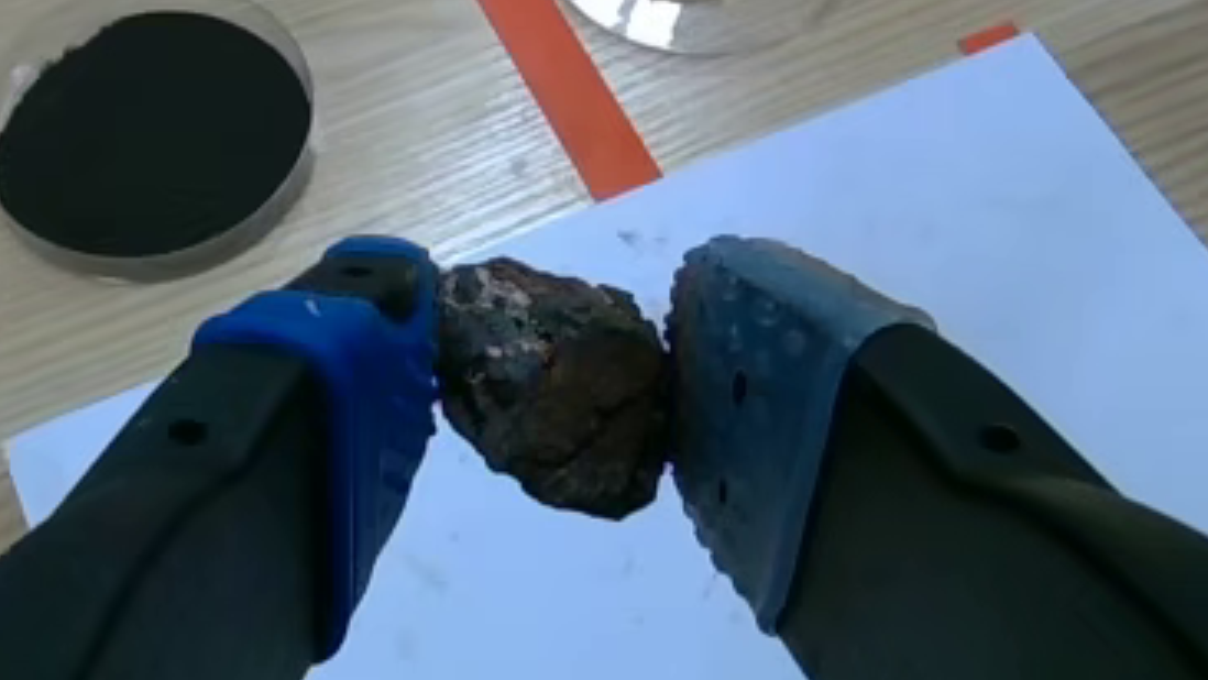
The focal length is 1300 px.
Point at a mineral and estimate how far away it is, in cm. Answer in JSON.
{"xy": [549, 407], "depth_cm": 14.2}
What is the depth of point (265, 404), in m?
0.108
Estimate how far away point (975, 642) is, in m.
0.097
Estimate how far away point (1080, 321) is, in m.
0.325
